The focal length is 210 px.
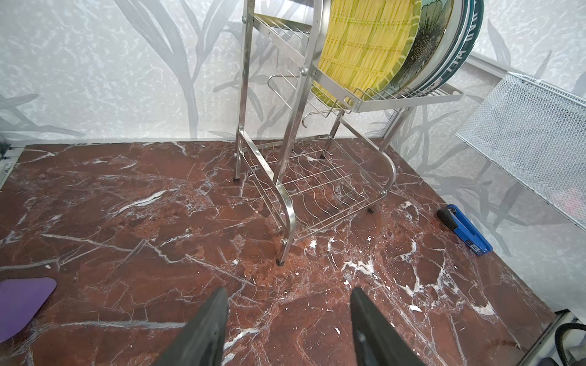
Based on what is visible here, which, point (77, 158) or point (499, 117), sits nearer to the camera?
point (77, 158)

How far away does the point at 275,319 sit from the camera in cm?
35.3

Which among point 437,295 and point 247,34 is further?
point 437,295

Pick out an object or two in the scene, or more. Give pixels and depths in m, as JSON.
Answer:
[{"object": "steel dish rack", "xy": [316, 190], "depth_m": 0.592}, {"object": "teal flowered plate", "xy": [425, 47], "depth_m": 0.275}, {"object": "yellow ribbed plate", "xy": [365, 41], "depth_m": 0.302}]

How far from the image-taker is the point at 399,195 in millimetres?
679

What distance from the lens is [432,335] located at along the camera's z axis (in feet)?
1.33

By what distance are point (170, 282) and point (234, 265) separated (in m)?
0.11

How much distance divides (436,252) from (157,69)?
0.82 m

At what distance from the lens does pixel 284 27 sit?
361 mm

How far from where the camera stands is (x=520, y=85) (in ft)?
1.81

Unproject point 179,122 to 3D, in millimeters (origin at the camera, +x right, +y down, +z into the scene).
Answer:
(-317, -157, 580)

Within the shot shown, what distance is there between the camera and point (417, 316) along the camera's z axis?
423mm

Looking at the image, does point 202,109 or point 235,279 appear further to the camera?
point 202,109

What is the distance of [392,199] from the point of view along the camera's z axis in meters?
0.66

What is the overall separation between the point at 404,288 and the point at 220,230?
1.387 ft

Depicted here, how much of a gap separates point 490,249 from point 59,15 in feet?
3.63

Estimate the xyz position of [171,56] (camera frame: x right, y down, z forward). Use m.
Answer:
(-0.277, -0.271, 0.472)

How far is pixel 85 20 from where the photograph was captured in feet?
1.26
